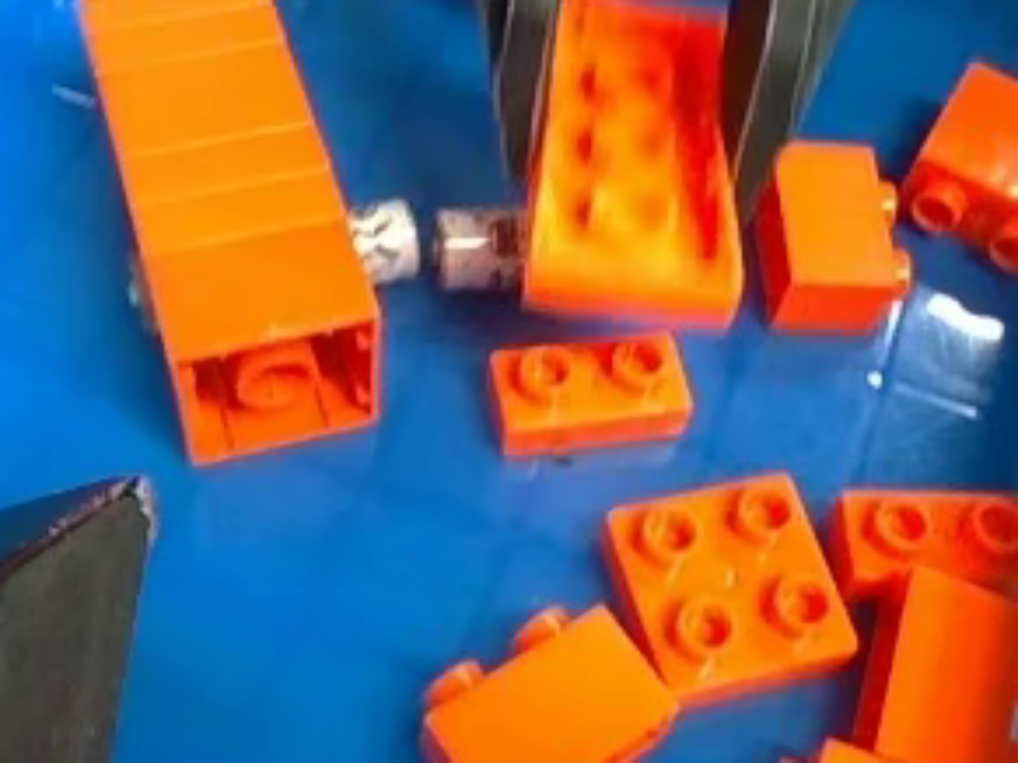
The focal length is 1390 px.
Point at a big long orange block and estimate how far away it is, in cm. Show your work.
Pixel: (257, 281)
Edge pixels: (133, 232), (333, 182)
Span in pixels = sqrt((333 - 133)**2 + (232 - 182)**2) = 206 px
Real span ~ 2.8 cm
Distance = focal length * real span / span in pixels = 1390 * 2.8 / 206 = 18.9 cm
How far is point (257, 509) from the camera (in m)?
0.198
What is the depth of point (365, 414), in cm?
20.1
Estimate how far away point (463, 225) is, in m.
0.209
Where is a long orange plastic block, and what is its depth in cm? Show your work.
Pixel: (722, 575)
Edge pixels: (701, 491), (757, 687)
Span in pixels = sqrt((757 - 701)**2 + (687 - 491)**2) = 204 px
Real span ~ 2.7 cm
Distance = focal length * real span / span in pixels = 1390 * 2.7 / 204 = 18.4 cm
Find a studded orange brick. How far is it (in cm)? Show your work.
Pixel: (830, 260)
Edge pixels: (832, 145), (832, 330)
Span in pixels = 330 - 145 = 185 px
Real span ~ 2.9 cm
Distance = focal length * real span / span in pixels = 1390 * 2.9 / 185 = 21.8 cm
